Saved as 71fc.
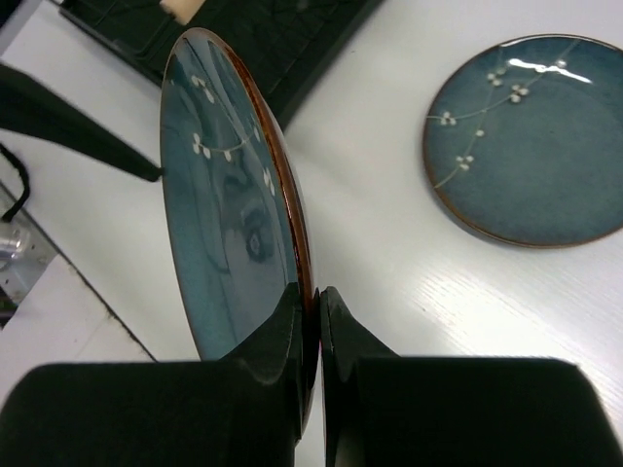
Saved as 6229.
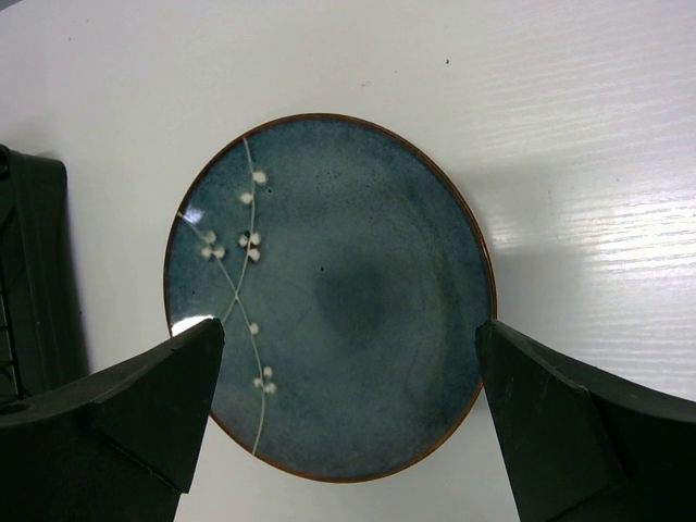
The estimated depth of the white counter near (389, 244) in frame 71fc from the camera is 394 millimeters.
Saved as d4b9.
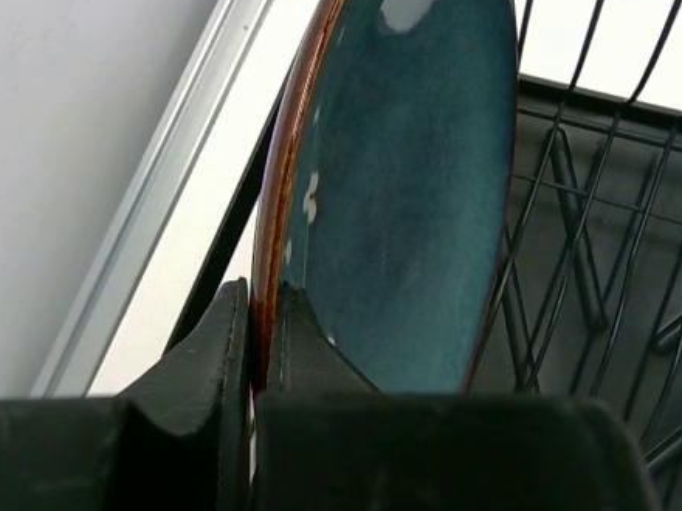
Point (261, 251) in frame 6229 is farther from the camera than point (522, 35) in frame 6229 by 59 millimeters.
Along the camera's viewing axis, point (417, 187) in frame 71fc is 398 millimeters out.
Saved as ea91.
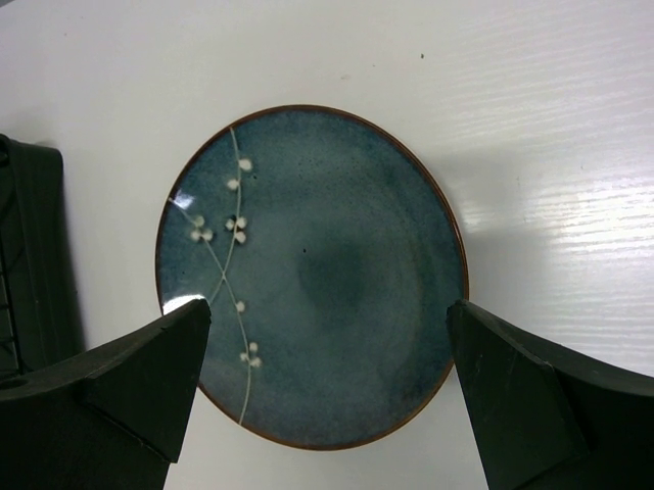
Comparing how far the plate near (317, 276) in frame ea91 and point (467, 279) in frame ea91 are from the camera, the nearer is point (467, 279) in frame ea91.
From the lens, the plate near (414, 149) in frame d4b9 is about 204 millimeters away.
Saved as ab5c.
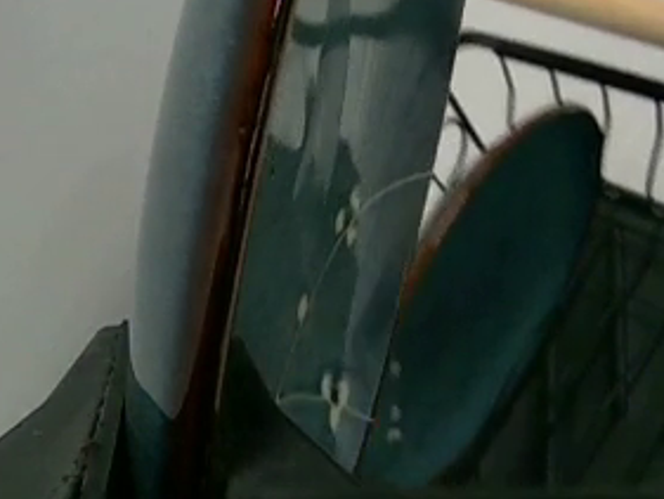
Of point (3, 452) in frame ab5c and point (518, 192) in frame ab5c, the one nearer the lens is point (3, 452) in frame ab5c.
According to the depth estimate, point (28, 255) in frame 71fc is 516 millimeters from the camera.
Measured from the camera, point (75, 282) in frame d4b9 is 444 millimeters away.
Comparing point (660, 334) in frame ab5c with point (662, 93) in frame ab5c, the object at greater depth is point (660, 334) in frame ab5c.
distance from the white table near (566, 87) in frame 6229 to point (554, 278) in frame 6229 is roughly 95 millimeters
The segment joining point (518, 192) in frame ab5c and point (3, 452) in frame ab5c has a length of 384 millimeters.
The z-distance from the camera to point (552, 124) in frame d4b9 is 339 millimeters.
